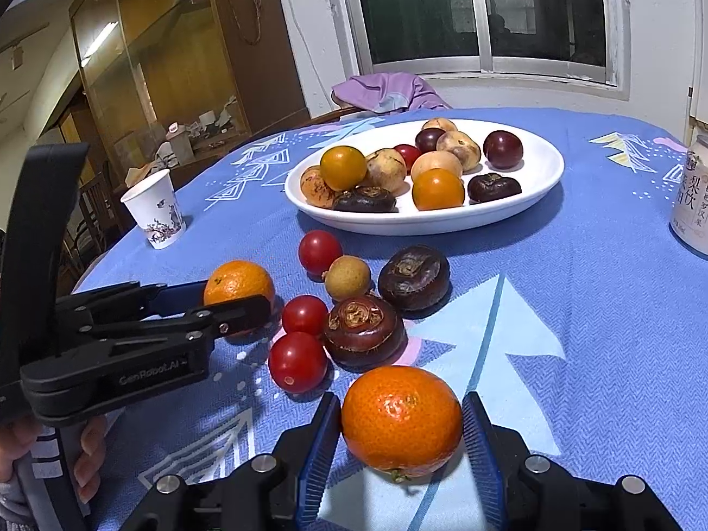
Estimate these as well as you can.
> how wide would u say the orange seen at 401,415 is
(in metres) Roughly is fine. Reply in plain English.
The breadth of the orange seen at 401,415 is about 0.04 metres.
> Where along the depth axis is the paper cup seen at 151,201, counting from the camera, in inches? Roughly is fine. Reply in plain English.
The z-distance from the camera to the paper cup seen at 151,201 is 11 inches.
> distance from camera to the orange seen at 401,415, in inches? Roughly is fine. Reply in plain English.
The z-distance from the camera to the orange seen at 401,415 is 4 inches.
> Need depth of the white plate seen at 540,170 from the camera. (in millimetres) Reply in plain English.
The white plate seen at 540,170 appears at a camera distance of 269 millimetres.
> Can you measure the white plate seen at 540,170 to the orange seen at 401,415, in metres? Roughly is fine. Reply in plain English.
As the crow flies, the white plate seen at 540,170 to the orange seen at 401,415 is 0.27 metres.
